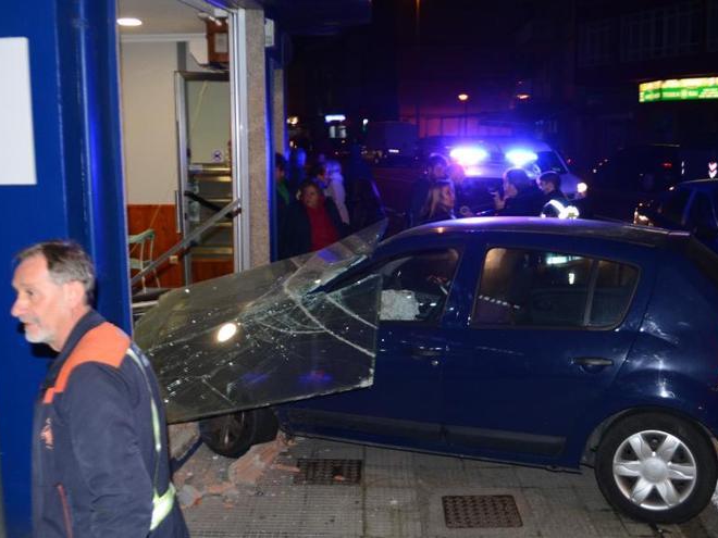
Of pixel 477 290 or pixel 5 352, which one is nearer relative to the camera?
pixel 5 352

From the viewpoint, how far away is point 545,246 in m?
5.46

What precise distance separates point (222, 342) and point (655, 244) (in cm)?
275

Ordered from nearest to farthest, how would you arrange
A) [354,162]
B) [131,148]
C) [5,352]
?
[5,352]
[131,148]
[354,162]

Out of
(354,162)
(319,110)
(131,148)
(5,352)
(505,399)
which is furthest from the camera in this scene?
(319,110)

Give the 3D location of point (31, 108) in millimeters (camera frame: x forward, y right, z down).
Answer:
(4163, -1525, -750)

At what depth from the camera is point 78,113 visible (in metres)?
4.55

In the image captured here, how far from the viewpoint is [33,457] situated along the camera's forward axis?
277 cm

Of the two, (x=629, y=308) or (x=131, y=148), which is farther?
(x=131, y=148)

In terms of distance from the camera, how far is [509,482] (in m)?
5.91

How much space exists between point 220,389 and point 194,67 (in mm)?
5958

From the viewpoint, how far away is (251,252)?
914 cm

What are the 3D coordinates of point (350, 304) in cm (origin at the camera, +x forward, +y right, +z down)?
(551, -5, 23)

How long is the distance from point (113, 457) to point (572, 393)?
3.29 metres

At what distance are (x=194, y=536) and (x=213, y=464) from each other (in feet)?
3.33

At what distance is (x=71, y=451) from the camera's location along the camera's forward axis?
8.71ft

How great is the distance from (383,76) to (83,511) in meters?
60.5

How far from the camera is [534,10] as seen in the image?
62108mm

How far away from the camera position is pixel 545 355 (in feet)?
17.2

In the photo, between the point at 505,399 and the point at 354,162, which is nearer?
the point at 505,399

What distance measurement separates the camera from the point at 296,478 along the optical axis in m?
5.91

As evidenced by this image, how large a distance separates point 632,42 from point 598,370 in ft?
156

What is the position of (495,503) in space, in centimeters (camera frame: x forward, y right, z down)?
(554, 87, 150)
